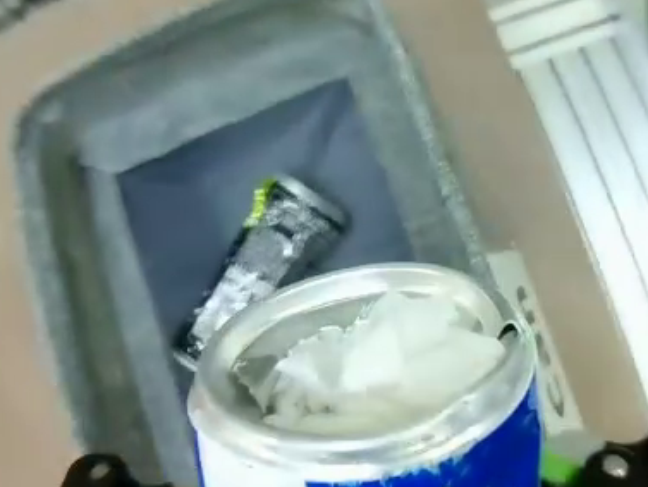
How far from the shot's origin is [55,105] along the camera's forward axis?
0.342 metres

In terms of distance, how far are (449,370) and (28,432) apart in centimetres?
38.9

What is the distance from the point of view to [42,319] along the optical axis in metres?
0.302

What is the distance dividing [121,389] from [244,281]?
11.2 centimetres

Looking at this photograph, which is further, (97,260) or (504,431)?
(97,260)

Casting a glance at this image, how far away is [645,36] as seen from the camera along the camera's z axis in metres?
0.454

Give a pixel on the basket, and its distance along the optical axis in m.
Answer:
[64,195], 0.358 m

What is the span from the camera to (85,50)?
41.3 centimetres

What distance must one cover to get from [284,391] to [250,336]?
14 millimetres

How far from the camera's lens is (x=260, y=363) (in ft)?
0.330

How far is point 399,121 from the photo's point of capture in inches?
13.56

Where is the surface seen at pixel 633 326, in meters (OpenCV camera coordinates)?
(0.243, 0.066, 0.446)

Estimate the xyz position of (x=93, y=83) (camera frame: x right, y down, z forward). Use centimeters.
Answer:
(-13.6, -9.3, 34.1)

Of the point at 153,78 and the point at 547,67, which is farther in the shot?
the point at 547,67

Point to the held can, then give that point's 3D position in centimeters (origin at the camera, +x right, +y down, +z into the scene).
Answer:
(368,410), at (0.6, 2.4, 8.8)

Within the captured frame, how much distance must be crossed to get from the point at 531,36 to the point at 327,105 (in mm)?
225

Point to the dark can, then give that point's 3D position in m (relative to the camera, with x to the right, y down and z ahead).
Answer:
[260, 264], at (-0.033, 0.011, 0.318)

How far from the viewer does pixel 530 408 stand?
91mm

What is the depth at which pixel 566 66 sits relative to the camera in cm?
47.1

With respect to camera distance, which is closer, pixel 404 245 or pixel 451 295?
pixel 451 295
